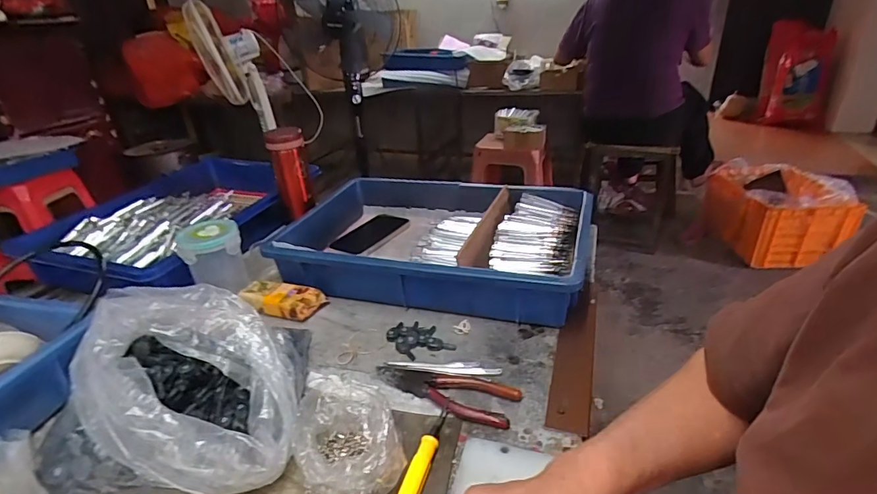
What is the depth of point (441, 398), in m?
0.460
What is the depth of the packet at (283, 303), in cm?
61.5
